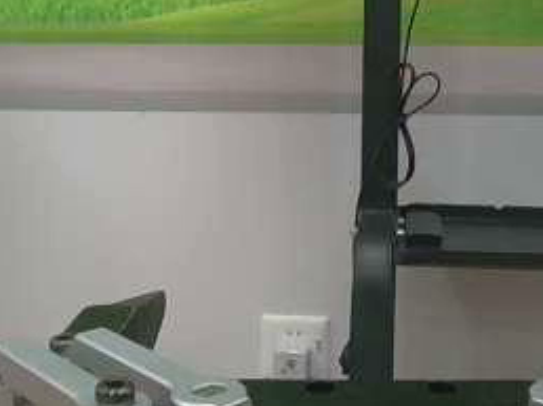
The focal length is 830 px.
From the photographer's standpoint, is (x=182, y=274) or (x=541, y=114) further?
(x=182, y=274)

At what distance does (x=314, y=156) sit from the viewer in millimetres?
1030

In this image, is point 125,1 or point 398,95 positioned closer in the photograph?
point 398,95

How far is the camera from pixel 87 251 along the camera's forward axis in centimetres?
108.7

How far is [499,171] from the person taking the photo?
1.007 meters

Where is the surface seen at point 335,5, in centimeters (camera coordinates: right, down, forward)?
(7.9, -24.4, 99.6)

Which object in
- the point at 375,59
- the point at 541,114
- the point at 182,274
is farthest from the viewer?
the point at 182,274

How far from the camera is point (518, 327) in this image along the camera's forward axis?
1033 mm

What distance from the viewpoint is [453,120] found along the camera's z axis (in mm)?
1004

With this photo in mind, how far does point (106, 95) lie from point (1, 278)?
0.916 ft

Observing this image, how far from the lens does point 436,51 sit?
992 millimetres

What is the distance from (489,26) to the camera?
0.978 meters

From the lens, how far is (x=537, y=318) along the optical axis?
3.359ft

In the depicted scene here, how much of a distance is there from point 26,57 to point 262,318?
0.448 meters

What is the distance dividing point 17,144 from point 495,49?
0.615 meters

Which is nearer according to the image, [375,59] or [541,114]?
[375,59]

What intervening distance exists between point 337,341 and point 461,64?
0.381 m

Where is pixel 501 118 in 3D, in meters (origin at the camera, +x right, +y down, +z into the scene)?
(0.283, -0.104, 0.995)

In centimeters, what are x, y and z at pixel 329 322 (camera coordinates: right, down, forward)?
(7.4, 14.9, 106.1)

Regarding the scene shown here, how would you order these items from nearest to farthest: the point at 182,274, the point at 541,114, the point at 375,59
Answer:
1. the point at 375,59
2. the point at 541,114
3. the point at 182,274

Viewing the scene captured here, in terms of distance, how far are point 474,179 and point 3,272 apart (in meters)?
0.618

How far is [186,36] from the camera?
3.363 feet

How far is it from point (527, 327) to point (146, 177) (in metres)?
0.514
